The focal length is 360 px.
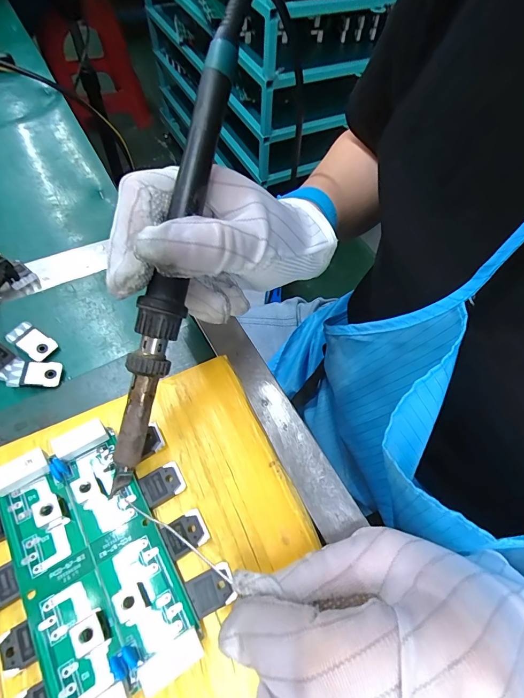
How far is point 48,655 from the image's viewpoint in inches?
5.47

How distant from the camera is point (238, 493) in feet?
0.59

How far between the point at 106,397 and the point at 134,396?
0.07m

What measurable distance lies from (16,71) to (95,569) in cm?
46.3

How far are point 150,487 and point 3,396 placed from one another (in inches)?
4.55

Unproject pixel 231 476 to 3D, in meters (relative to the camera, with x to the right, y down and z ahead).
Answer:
(-0.015, 0.066, 0.183)

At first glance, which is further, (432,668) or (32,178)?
(32,178)

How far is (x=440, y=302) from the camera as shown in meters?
0.17

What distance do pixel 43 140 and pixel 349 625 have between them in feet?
1.39

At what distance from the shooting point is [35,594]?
148 millimetres

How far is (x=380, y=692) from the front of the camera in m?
0.09

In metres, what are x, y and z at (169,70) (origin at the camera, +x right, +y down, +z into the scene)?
(-0.338, -1.026, 1.336)

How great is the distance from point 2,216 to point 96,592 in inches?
11.04

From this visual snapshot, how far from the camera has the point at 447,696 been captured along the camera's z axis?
8.7cm

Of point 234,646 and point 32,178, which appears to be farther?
point 32,178

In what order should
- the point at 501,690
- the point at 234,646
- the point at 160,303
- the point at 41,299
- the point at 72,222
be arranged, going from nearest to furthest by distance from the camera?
1. the point at 501,690
2. the point at 234,646
3. the point at 160,303
4. the point at 41,299
5. the point at 72,222

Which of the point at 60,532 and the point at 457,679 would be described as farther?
the point at 60,532

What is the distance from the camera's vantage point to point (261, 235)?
6.82 inches

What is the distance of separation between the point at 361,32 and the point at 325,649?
122.1 cm

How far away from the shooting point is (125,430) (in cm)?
16.6

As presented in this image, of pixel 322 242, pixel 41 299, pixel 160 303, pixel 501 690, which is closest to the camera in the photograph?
pixel 501 690

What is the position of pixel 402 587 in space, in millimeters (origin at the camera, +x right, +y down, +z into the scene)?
(49, 82, 120)

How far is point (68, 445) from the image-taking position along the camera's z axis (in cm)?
17.3
